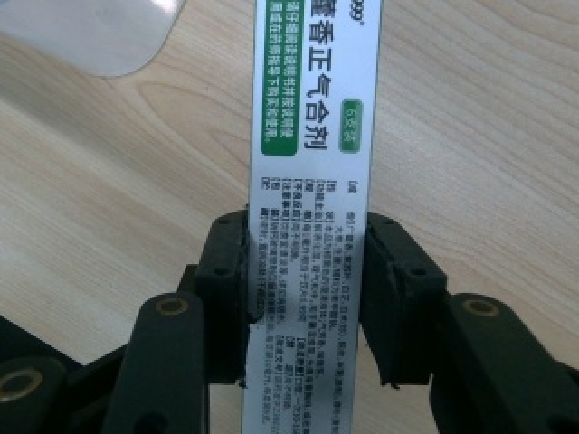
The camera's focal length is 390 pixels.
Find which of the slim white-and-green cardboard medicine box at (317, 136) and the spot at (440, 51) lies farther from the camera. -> the spot at (440, 51)
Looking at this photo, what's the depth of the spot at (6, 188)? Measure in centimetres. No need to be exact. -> ~18 centimetres
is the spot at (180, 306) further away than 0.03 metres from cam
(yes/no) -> yes
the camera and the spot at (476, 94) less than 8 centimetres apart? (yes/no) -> no
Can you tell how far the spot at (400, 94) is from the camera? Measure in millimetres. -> ~179 millimetres
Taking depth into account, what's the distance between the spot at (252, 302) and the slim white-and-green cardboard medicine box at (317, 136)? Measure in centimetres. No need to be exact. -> ~4 centimetres
